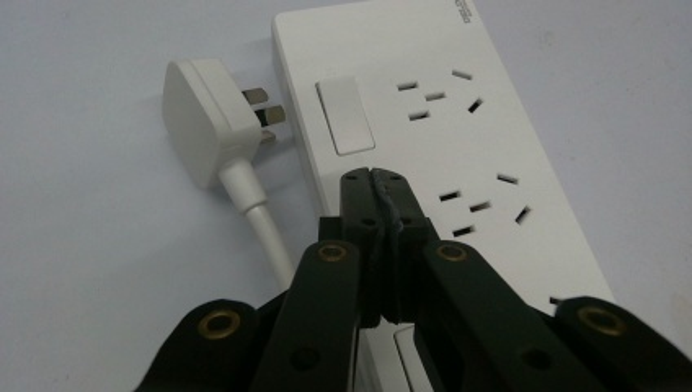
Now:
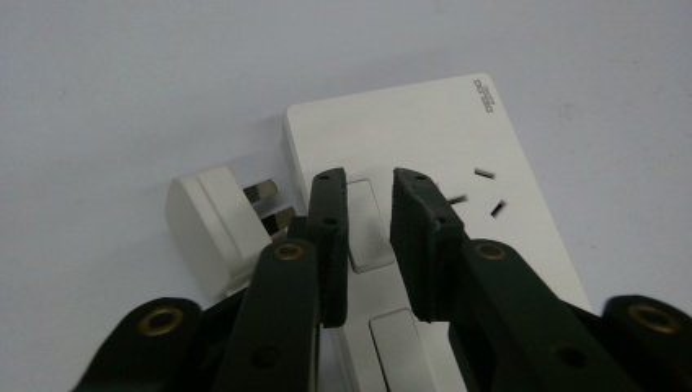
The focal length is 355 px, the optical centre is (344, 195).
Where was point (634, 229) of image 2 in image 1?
[612, 144]
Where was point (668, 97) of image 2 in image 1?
[647, 26]
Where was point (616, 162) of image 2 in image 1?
[595, 84]
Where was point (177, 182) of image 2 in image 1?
[173, 65]
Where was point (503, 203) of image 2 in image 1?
[480, 101]
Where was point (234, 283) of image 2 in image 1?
[223, 153]
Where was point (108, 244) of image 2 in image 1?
[110, 147]
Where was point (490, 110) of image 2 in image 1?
[467, 21]
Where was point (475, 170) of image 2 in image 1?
[453, 72]
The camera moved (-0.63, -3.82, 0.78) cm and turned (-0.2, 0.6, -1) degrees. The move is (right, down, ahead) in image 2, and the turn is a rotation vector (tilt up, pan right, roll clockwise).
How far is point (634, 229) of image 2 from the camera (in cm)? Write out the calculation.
Match in image 1: (612, 144)
Lens distortion: small
With the camera's turn undone = (612, 144) rotated by (0.2, -0.6, 1) degrees = (607, 148)
Disparity in y = 148 − 229 = -81 px
Pixels from centre = 148 − 195 = -47 px
Depth = (focal length × move down − pixels from centre × move ahead) / disparity = (355 × (-3.82) − (-47) × 0.78) / (-81) = (-1356.1 − (-36.66)) / (-81) = -1319.44 / (-81) = 16.3 cm
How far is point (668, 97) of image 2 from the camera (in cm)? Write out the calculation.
Match in image 1: (647, 26)
Lens distortion: small
With the camera's turn undone = (647, 26) rotated by (0.2, -0.6, 1) degrees = (644, 31)
Disparity in y = 31 − 97 = -66 px
Pixels from centre = 31 − 195 = -164 px
Depth = (focal length × move down − pixels from centre × move ahead) / disparity = (355 × (-3.82) − (-164) × 0.78) / (-66) = (-1356.1 − (-127.92)) / (-66) = -1228.18 / (-66) = 18.6 cm
